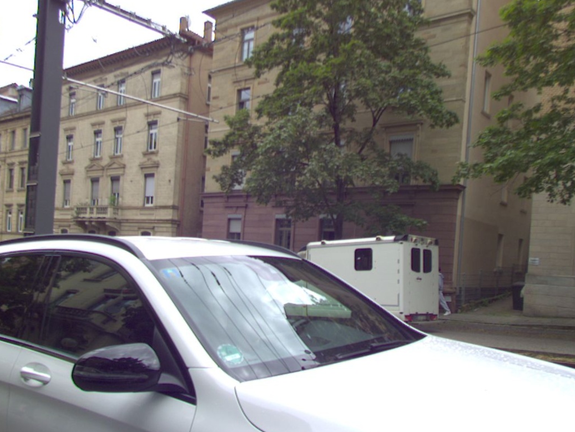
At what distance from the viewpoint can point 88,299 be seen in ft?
12.3

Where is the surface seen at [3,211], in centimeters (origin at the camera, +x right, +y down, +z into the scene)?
(-2485, -45, 4652)

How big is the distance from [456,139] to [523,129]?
646 cm

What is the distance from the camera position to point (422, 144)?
24.4 m

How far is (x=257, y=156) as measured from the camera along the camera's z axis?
23.6m

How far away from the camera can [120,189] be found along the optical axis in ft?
120

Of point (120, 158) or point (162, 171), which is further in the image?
point (120, 158)

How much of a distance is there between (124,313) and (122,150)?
114 feet

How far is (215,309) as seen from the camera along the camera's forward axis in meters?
3.53

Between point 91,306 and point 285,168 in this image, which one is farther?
point 285,168

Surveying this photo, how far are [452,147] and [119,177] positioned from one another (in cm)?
2235

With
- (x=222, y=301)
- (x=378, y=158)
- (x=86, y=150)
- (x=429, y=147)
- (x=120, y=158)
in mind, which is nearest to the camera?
(x=222, y=301)

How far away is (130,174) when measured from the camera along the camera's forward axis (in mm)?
36322

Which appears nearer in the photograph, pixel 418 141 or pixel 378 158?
pixel 378 158

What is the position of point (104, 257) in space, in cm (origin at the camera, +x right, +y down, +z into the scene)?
(-115, 25, 338)

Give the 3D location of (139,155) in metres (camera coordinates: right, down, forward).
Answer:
(-9.68, -3.80, 35.88)

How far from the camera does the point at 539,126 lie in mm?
15485

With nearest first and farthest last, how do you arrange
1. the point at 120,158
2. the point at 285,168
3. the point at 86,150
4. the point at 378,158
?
the point at 285,168 < the point at 378,158 < the point at 120,158 < the point at 86,150

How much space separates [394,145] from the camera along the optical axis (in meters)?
25.4

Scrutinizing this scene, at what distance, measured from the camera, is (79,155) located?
4009cm

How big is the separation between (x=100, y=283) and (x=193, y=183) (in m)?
32.2

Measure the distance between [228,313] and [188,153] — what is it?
3201 cm

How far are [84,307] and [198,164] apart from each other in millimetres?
32327
